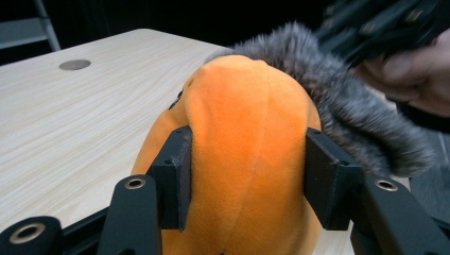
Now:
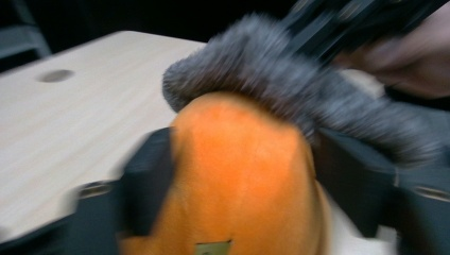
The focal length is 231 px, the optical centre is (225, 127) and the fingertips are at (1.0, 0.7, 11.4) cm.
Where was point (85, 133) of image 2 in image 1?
[103, 119]
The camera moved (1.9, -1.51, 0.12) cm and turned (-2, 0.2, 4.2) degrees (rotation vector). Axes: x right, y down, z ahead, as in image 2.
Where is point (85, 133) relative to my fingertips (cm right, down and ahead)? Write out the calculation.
Same point in image 1: (103, 119)
Lens distortion: small
With the camera's turn undone = (103, 119) rotated by (2, -0.2, -4.2) degrees = (101, 120)
Shift in x = 101 - 85 = 16 px
Pixels from centre = 101 - 225 = -124 px
Depth = (focal length * move right - pixels from centre * move ahead) / shift = (231 * 1.9 - (-124) * 0.12) / 16 = (438.9 - (-14.88)) / 16 = 453.78 / 16 = 28.4 cm
Right of the camera = (x - centre x) * depth / focal length = (85 - 225) * 28.4 / 231 = -17.2 cm
Down from the camera = (y - centre y) * depth / focal length = (133 - 127) * 28.4 / 231 = 0.7 cm
Offset = (right, down, depth) - fingertips = (-17.2, 0.7, 28.4) - (1.0, 0.7, 11.4) = (-18.2, 0.0, 17.0) cm
Between the fingers? no
